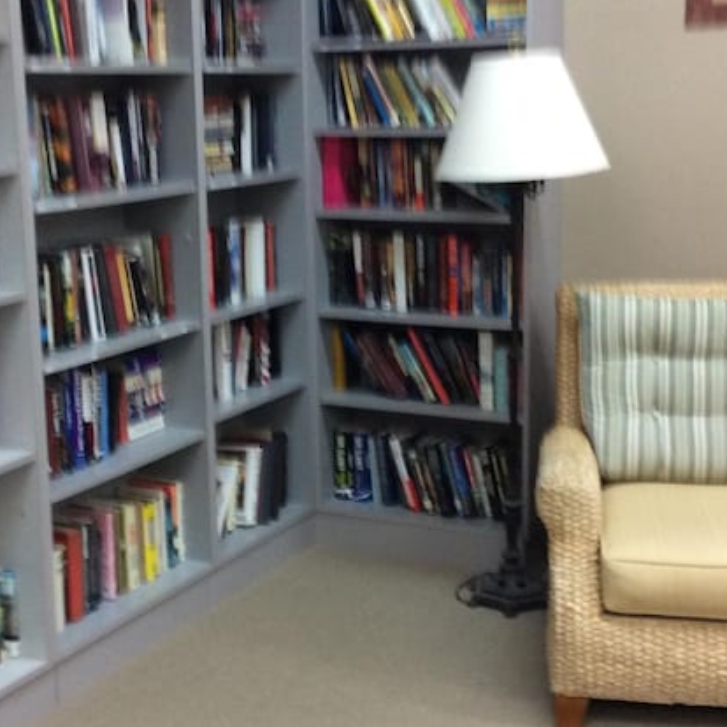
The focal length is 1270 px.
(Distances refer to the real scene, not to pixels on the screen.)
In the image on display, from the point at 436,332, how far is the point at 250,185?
2.30 feet

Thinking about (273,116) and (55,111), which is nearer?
(55,111)

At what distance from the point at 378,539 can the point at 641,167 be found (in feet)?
4.38

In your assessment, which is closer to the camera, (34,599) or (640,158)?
(34,599)

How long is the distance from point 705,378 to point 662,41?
0.97 m

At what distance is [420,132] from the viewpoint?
3.53m

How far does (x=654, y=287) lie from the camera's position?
3.28 m

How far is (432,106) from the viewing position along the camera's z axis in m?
3.56

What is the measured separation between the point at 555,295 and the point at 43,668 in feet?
5.41

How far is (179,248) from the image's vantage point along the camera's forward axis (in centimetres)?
329

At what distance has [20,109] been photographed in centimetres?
263

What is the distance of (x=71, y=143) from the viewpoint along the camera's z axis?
2.94m

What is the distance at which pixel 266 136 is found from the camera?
365 centimetres

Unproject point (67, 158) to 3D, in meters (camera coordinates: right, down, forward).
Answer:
(-0.69, -0.48, 2.93)

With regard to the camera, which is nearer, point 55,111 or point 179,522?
point 55,111

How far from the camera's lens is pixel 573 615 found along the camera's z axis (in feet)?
8.93

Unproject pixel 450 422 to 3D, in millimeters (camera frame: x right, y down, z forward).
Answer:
(265, 180, 3907)

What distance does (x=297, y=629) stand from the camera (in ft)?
11.0

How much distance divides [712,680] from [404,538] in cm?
127

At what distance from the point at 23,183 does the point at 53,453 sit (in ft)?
2.20

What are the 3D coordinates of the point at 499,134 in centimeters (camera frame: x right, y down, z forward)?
(32, -54, 301)
